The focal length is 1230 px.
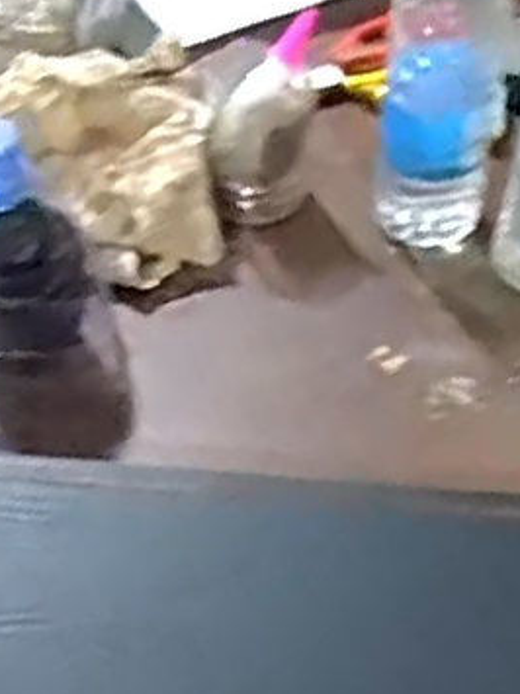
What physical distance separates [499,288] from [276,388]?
14.6cm

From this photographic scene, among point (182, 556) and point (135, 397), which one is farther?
point (135, 397)

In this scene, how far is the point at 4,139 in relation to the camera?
60.4 cm

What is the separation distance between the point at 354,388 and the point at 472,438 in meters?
0.070

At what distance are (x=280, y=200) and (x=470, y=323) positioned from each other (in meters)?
0.138

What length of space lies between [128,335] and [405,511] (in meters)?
0.274

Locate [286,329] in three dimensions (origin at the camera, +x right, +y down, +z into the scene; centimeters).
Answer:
(1.5, -0.9, 70.1)

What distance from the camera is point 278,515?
1.559ft

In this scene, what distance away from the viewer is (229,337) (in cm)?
70.0

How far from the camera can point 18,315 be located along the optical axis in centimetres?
64.7

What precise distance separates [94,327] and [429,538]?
0.870 feet

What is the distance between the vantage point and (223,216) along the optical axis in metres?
0.752

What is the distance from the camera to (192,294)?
2.399ft

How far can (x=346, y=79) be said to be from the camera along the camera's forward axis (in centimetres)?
83.9

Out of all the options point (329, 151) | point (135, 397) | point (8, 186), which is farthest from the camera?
point (329, 151)

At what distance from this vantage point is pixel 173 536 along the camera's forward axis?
47.5cm

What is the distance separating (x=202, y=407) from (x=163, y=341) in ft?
0.160

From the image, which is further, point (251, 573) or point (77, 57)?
point (77, 57)

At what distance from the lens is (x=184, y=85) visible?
736 millimetres

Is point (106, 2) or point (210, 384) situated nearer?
point (210, 384)

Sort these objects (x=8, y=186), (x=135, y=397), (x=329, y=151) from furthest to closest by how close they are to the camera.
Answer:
(x=329, y=151) → (x=135, y=397) → (x=8, y=186)

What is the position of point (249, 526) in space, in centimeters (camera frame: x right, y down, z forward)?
(-0.4, 7.0, 47.3)

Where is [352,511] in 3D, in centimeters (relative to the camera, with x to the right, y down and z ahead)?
(3.6, 6.4, 47.5)
